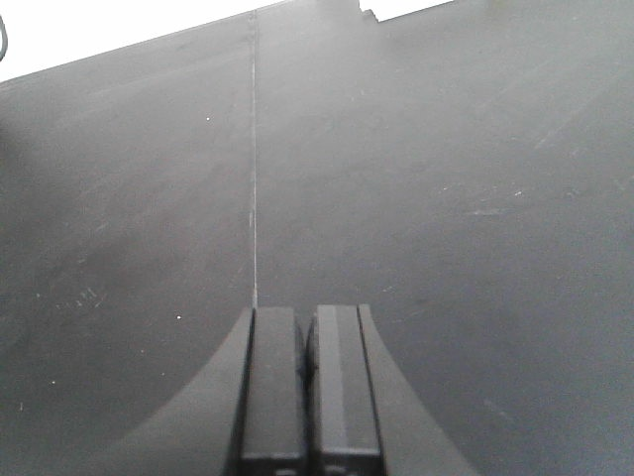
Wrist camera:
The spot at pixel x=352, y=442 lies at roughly 2.9 in from the camera.
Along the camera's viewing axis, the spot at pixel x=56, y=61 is 30.8 in out.
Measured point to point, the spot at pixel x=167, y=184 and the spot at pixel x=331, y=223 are 6.7 in apart.
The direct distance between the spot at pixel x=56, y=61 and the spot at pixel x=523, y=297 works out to 31.0 in.
